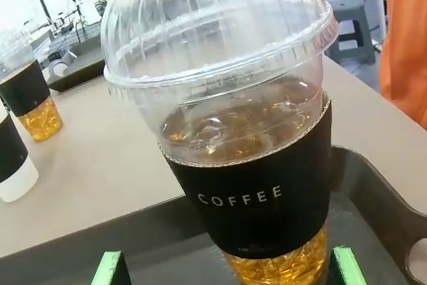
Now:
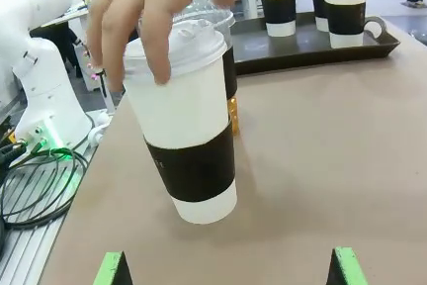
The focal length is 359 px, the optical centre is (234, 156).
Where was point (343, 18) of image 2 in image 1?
hidden
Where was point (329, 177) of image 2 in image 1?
[102, 148]
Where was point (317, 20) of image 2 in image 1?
hidden
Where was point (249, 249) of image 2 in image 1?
[30, 212]
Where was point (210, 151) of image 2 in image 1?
out of view
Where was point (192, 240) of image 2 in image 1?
[2, 213]
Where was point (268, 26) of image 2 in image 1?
hidden
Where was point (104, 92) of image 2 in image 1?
hidden
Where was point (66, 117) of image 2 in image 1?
out of view
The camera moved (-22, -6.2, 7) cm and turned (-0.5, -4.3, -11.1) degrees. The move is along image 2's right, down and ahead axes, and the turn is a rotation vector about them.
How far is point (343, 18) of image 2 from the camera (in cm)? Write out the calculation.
Match in image 1: hidden, so can't triangulate
Depth ≈ 58.4 cm
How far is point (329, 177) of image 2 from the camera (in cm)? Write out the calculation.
Match in image 1: (102, 148)
Lens distortion: too large to triangulate
Depth ≈ 35.5 cm
